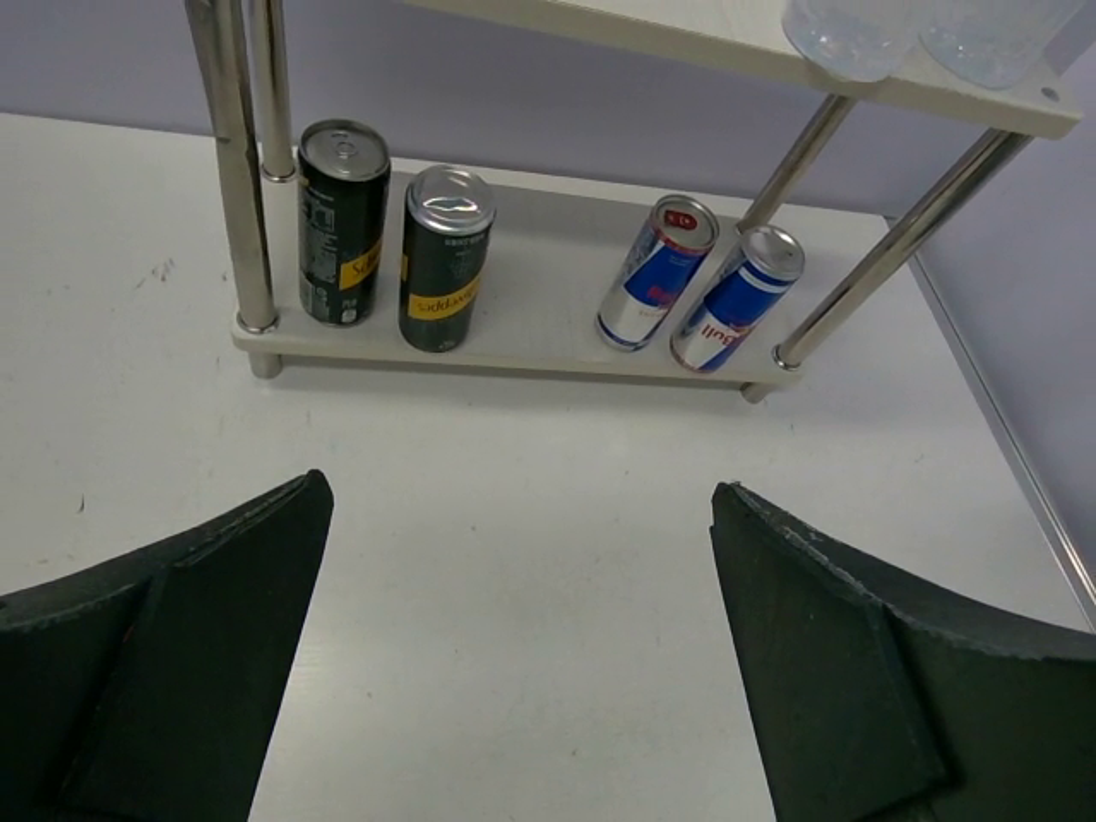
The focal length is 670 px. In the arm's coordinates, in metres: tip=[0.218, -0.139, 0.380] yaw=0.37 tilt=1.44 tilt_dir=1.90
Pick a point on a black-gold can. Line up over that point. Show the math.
Black-gold can: at (447, 204)
Spot straight below the gripper: (377, 713)
Offset right in the picture ≈ -0.013 m, after correcting for the viewing angle (in raw pixels, the point is right of the landing spot)
Offset up in the picture ≈ 0.262 m
Picture right, in the arm's axes = (cos(yaw), sin(yaw)) = (cos(0.37), sin(0.37)) = (0.932, 0.362)
Picture up, in the arm's axes = (-sin(yaw), cos(yaw)) = (-0.362, 0.932)
Move = offset right × picture right + offset up × picture up = -0.013 × (0.932, 0.362) + 0.262 × (-0.362, 0.932) = (-0.107, 0.239) m
Goal = tip + move = (0.218, -0.139) + (-0.107, 0.239) = (0.111, 0.100) m
Length of the move = √((-0.107)² + 0.239²) = 0.262 m
Lined up before the move (within 0.02 m)? 0.262 ≥ 0.02, so no
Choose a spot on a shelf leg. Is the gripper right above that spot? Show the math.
Shelf leg: at (999, 146)
Spot straight below the gripper: (377, 713)
Offset right in the picture ≈ 0.308 m
Offset up in the picture ≈ 0.299 m
Picture right, in the arm's axes = (cos(yaw), sin(yaw)) = (cos(0.37), sin(0.37)) = (0.932, 0.362)
Picture up, in the arm's axes = (-sin(yaw), cos(yaw)) = (-0.362, 0.932)
Move = offset right × picture right + offset up × picture up = 0.308 × (0.932, 0.362) + 0.299 × (-0.362, 0.932) = (0.179, 0.390) m
Goal = tip + move = (0.218, -0.139) + (0.179, 0.390) = (0.397, 0.251) m
Length of the move = √(0.179² + 0.390²) = 0.429 m
Lined up (within 0.02 m)? 0.429 ≥ 0.02, so no
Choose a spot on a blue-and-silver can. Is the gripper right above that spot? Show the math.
Blue-and-silver can: at (762, 266)
Spot straight below the gripper: (377, 713)
Offset right in the picture ≈ 0.213 m
Offset up in the picture ≈ 0.281 m
Picture right, in the arm's axes = (cos(yaw), sin(yaw)) = (cos(0.37), sin(0.37)) = (0.932, 0.362)
Picture up, in the arm's axes = (-sin(yaw), cos(yaw)) = (-0.362, 0.932)
Move = offset right × picture right + offset up × picture up = 0.213 × (0.932, 0.362) + 0.281 × (-0.362, 0.932) = (0.097, 0.339) m
Goal = tip + move = (0.218, -0.139) + (0.097, 0.339) = (0.315, 0.200) m
Length of the move = √(0.097² + 0.339²) = 0.353 m
Lined up (within 0.02 m)? 0.353 ≥ 0.02, so no
